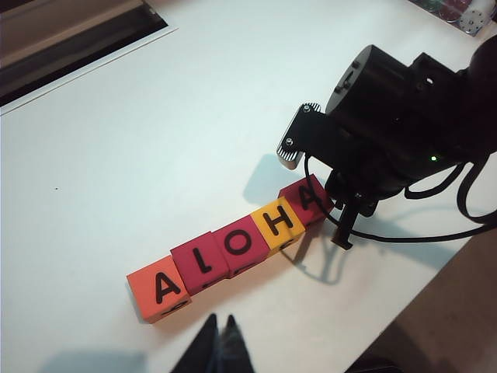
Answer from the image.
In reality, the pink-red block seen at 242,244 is 5cm wide.
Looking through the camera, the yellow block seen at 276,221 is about 42cm away.
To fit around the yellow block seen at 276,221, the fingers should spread 5cm.
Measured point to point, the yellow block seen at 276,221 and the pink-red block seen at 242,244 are 5cm apart.
